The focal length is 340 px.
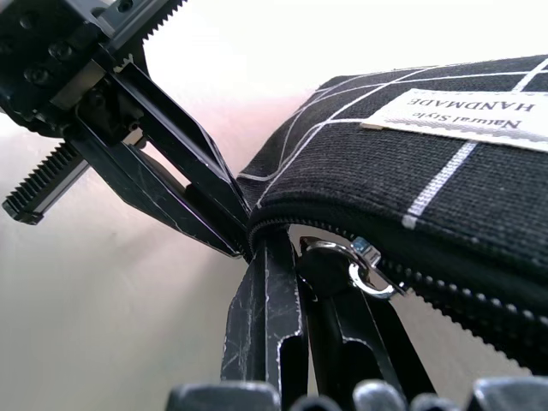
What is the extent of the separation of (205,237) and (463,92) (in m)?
0.076

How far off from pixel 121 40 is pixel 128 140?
0.031m

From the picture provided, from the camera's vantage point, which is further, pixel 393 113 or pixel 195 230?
pixel 195 230

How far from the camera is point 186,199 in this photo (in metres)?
0.105

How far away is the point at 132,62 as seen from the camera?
10.9 centimetres

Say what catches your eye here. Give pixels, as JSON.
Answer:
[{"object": "zip pull ring", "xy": [360, 266]}]

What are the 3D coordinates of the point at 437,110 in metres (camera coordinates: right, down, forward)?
(0.035, -0.020, 0.071)

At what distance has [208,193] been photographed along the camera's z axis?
0.347ft

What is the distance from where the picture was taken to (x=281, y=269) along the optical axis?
0.071 metres

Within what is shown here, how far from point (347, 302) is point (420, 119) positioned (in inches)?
1.60

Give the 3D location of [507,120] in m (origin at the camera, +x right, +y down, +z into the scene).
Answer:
(0.043, -0.016, 0.060)

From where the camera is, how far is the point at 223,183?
0.104m

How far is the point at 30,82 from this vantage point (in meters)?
0.093

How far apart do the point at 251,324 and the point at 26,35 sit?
0.094 m

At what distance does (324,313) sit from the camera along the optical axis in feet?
0.214

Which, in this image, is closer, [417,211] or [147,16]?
[417,211]

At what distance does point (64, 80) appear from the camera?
97mm

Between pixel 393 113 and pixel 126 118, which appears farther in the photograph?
pixel 126 118
